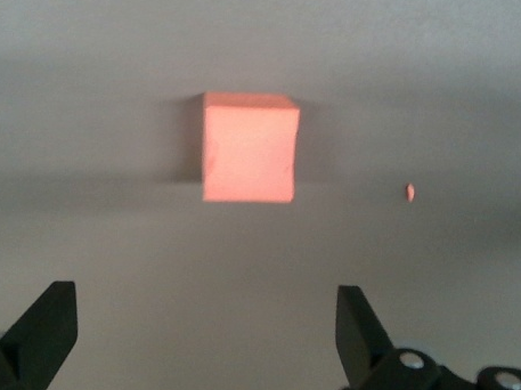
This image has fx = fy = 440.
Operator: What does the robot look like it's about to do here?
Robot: It seems to be getting ready to pick something up, probably the orange-pink block.
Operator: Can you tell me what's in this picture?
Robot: An orange-pink block and a tiny bit of similar colour sit on a plain grey surface, with two black gripper fingers showing at the bottom.
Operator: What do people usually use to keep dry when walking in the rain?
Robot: An umbrella or raincoat
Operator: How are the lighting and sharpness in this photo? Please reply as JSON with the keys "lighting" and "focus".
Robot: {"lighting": "somewhat dim and uneven, with soft shadows", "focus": "slightly soft"}
Operator: If the end effector travels 5 cm straight along where it's pointed, does it stop short of the block near [250, 147]?
Robot: Yes.
